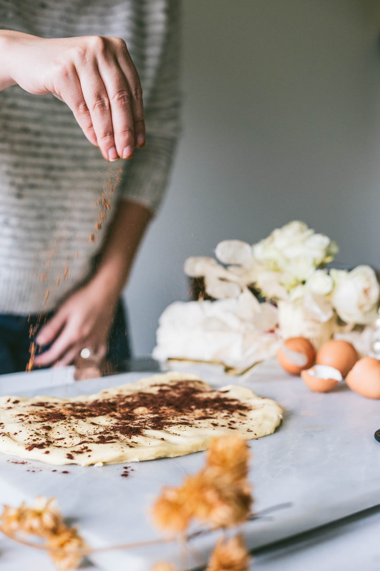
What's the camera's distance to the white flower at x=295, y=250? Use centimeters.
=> 80.8 cm
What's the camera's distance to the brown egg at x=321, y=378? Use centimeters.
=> 70.8 cm
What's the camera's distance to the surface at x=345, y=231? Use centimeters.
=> 110.0 cm
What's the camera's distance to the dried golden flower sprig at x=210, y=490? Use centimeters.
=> 38.1 cm
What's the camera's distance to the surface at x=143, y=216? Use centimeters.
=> 92.0 cm
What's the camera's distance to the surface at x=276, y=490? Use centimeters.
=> 51.0 cm
